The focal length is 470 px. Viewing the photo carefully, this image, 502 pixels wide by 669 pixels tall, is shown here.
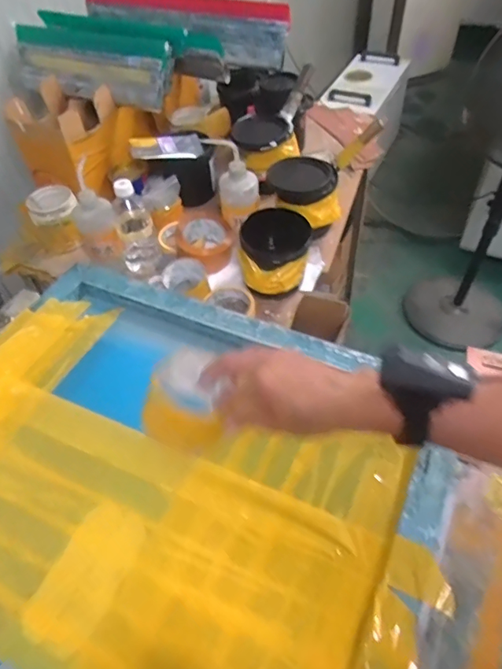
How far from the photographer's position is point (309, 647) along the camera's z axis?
0.490 m

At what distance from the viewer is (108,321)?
0.816 m

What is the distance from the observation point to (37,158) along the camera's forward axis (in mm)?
949

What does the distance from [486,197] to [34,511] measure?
62.92 inches

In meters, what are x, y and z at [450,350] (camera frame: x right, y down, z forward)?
(0.825, 0.067, 1.924)

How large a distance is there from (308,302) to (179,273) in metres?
0.635

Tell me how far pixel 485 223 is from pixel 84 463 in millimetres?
1565

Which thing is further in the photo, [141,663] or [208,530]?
[208,530]

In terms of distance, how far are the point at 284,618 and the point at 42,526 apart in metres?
0.319

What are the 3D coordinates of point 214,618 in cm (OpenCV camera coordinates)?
(-4.1, 31.4, 51.6)

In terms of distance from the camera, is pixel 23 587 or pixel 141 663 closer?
pixel 141 663

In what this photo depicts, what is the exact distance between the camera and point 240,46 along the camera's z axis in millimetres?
1068

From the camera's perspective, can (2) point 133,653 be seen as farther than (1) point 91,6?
No

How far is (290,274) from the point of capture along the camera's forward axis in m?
0.783

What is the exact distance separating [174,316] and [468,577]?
0.538 m

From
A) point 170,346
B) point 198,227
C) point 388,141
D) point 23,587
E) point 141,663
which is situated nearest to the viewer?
point 141,663

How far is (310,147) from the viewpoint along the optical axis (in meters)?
1.219

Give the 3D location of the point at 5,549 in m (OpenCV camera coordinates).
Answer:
(-0.303, 0.266, 0.574)

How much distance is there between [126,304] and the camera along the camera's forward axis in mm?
805

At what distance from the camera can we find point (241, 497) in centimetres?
59.0

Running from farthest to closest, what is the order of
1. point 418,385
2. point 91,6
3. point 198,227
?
point 91,6 > point 198,227 > point 418,385

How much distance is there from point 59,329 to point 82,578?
15.48 inches

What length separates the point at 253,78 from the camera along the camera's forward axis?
1146 millimetres
